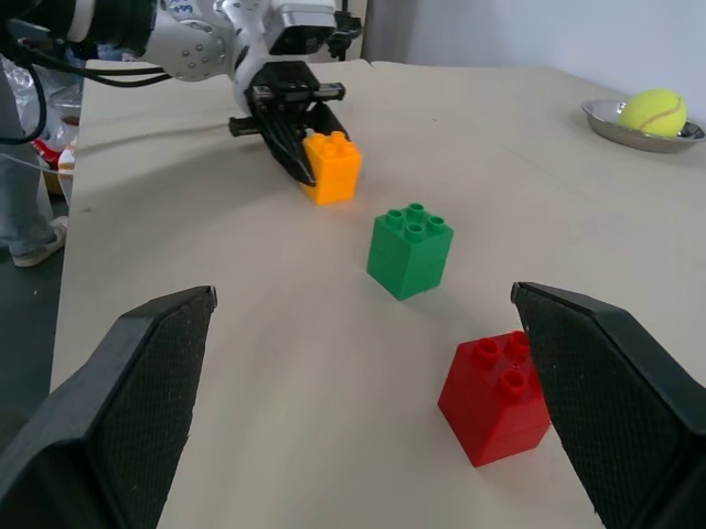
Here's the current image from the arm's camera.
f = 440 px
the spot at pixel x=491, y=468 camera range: 173mm
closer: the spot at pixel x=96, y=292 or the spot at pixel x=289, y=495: The spot at pixel x=289, y=495
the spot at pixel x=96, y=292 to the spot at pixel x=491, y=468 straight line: 213mm
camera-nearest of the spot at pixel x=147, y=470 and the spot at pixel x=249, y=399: The spot at pixel x=147, y=470
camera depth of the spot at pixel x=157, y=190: 321mm
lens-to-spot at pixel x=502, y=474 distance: 172mm
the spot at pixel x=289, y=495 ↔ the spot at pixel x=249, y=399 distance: 45mm
